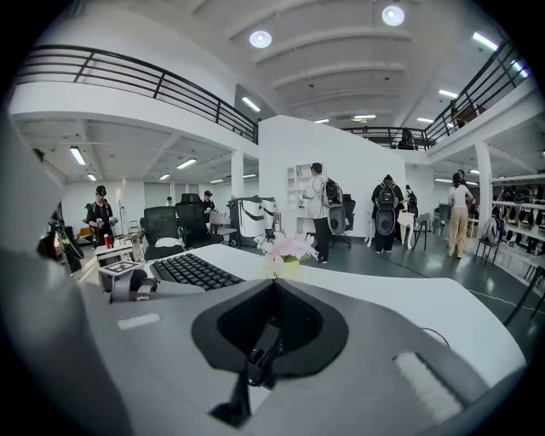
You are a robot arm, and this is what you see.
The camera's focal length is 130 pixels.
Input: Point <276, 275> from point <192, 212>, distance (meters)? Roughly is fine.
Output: Roughly 1.86m.
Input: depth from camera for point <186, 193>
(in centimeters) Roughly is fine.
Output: Looks like 168cm.
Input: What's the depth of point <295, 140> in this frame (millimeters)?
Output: Roughly 2961mm from the viewpoint.
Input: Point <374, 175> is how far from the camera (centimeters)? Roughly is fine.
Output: Point <374, 175> sits about 232cm away.
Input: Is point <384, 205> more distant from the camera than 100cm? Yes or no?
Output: Yes
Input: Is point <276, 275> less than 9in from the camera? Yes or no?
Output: No
